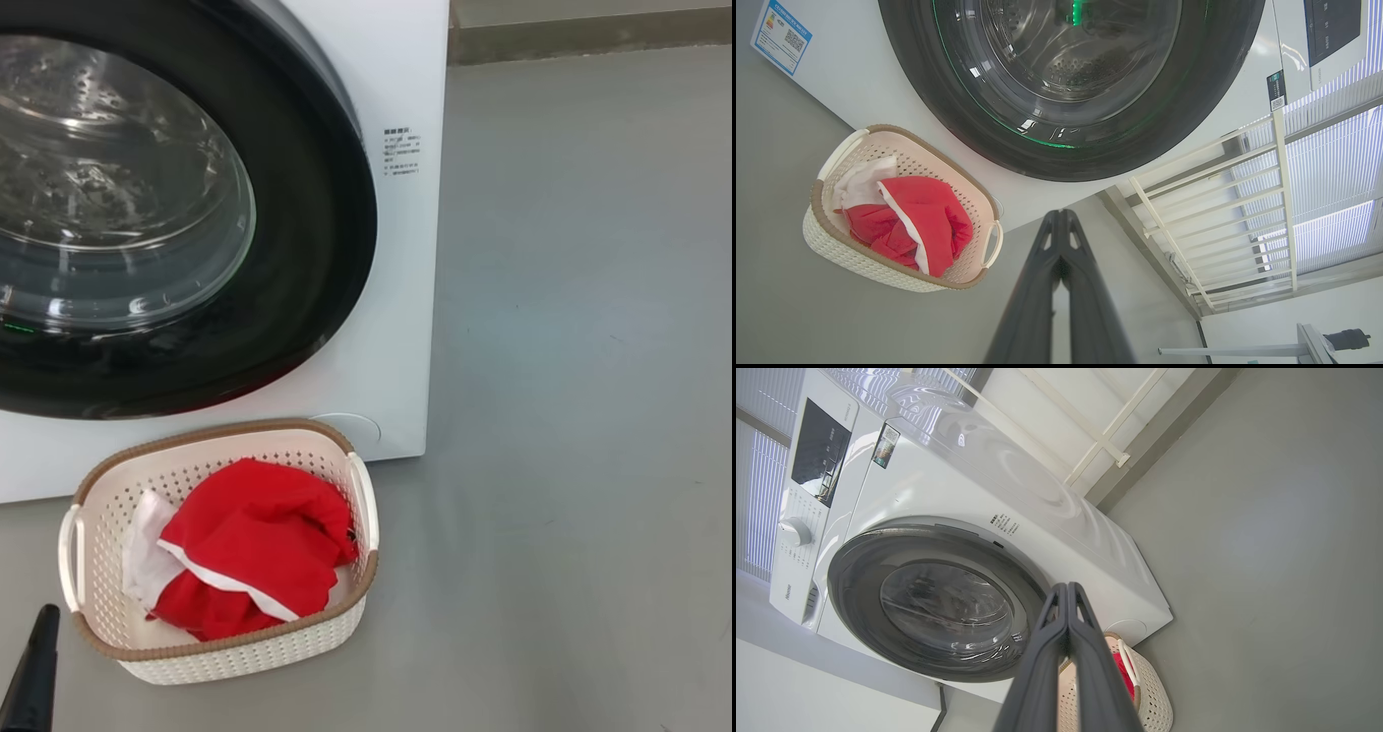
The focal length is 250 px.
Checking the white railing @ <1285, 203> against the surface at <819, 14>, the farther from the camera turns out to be the white railing @ <1285, 203>.
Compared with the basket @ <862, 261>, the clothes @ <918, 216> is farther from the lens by 5.1cm.
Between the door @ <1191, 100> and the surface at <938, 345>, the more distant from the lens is the surface at <938, 345>.
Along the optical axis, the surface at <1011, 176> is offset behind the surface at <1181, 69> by 18.4cm.
